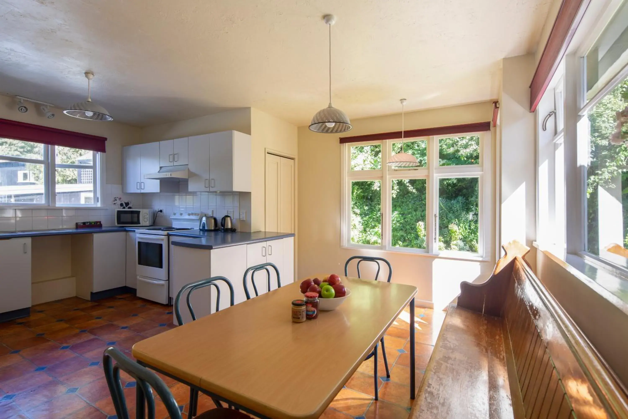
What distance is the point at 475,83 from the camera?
3156 mm

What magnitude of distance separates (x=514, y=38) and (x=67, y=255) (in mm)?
5636

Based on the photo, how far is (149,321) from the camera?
11.0 feet

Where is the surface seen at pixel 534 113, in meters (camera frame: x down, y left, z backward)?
(-0.76, -1.75, -2.46)

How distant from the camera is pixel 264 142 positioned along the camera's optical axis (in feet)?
13.9

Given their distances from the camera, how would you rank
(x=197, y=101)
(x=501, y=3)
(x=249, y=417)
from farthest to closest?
(x=197, y=101) → (x=501, y=3) → (x=249, y=417)

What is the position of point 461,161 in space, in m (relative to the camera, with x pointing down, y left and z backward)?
(-0.59, -1.84, -3.85)

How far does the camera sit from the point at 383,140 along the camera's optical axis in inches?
170

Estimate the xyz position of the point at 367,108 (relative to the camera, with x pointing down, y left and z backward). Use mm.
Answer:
(-1307, -688, -4004)

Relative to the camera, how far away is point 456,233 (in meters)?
3.88

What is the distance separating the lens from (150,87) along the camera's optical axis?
3355 mm

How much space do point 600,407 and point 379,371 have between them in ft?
6.39

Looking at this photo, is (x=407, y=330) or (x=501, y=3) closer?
(x=501, y=3)

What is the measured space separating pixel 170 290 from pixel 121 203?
195cm

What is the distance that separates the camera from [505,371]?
5.15 feet

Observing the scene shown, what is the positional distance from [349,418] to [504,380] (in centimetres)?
91

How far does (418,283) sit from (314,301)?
9.50 feet

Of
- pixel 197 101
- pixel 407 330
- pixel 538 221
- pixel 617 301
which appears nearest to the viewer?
pixel 617 301

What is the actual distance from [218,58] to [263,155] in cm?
165

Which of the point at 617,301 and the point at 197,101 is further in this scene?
the point at 197,101

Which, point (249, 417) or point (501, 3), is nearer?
point (249, 417)

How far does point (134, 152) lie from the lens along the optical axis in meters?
4.69

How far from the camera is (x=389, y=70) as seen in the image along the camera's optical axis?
2912 millimetres
